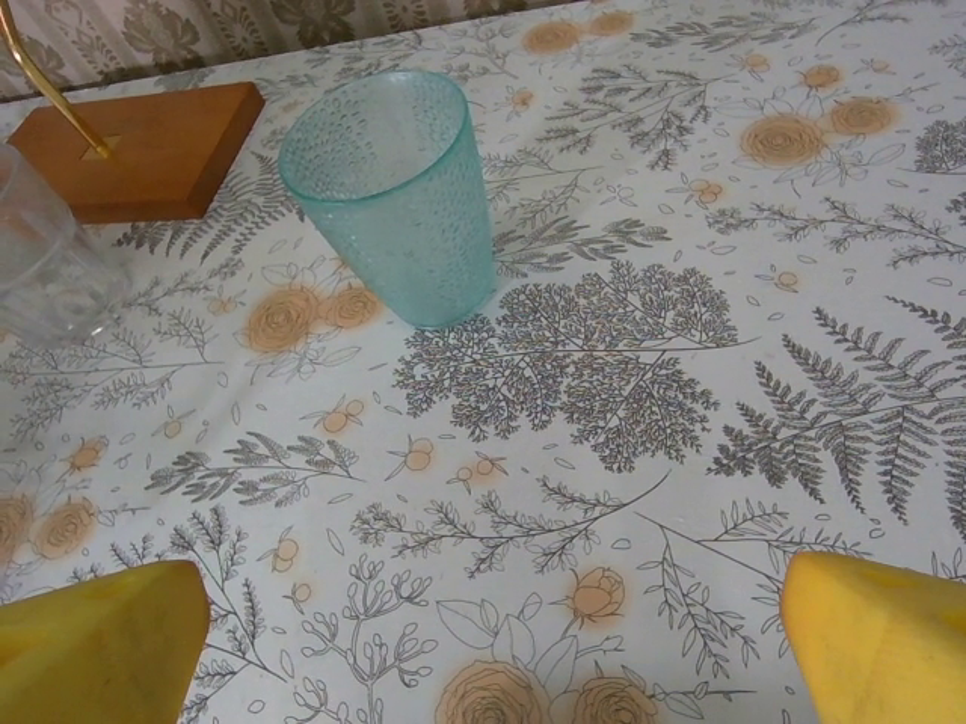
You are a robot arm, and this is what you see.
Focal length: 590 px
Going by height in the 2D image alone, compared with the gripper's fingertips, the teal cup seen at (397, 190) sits higher.
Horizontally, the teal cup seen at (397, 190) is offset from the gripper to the left.
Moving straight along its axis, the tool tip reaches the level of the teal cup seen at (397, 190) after 14 cm.
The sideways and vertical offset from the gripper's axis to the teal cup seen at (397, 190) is 3 cm to the left and 4 cm up.
